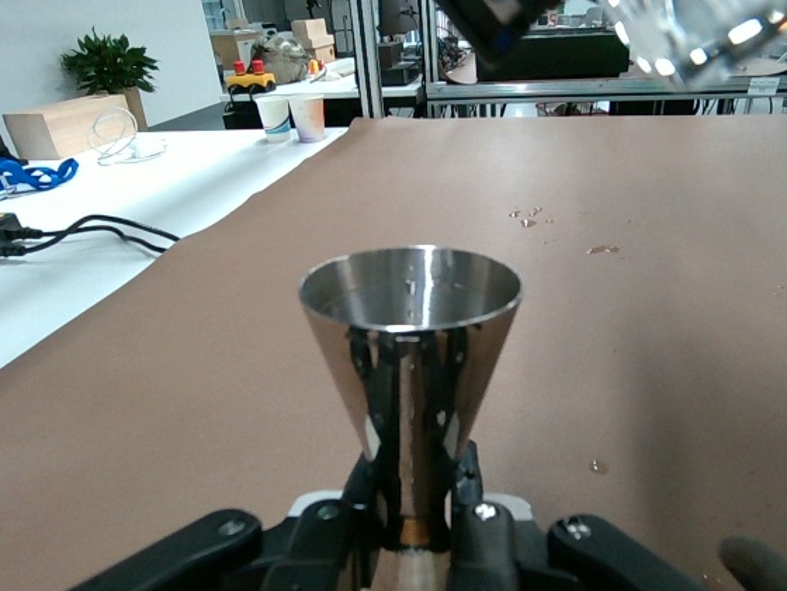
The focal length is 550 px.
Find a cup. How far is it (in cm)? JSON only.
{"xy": [307, 109], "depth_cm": 109.9}
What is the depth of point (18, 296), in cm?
54.0
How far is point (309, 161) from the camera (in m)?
0.935
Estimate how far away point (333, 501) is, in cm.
12.1
